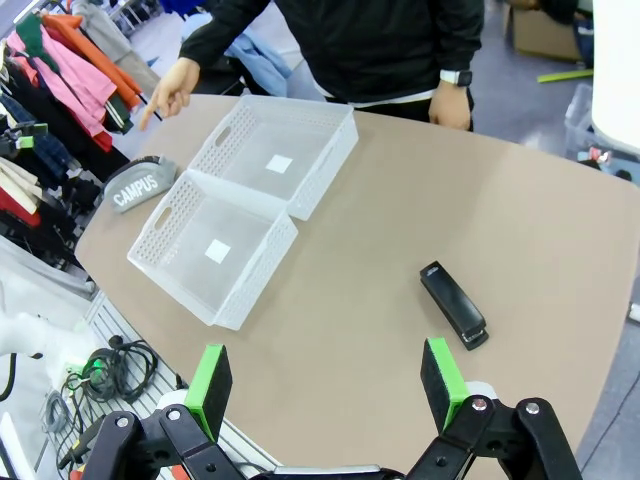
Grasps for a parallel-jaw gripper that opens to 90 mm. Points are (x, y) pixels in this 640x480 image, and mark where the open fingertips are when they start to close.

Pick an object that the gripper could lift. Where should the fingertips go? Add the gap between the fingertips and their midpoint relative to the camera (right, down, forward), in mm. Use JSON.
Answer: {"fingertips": [[433, 315], [468, 290]], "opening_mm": 54, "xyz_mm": [163, 70, 432]}

